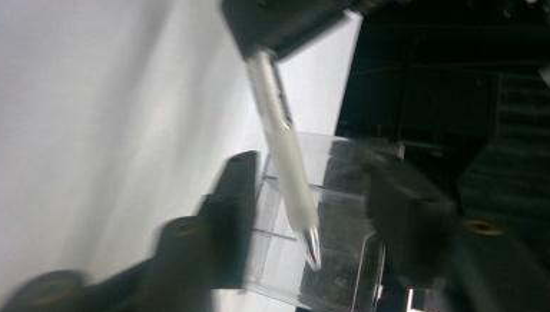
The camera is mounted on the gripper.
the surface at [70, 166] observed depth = 10.1 cm
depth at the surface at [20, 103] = 8.6 cm
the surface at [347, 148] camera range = 23.2 cm
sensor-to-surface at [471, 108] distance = 150.1 cm
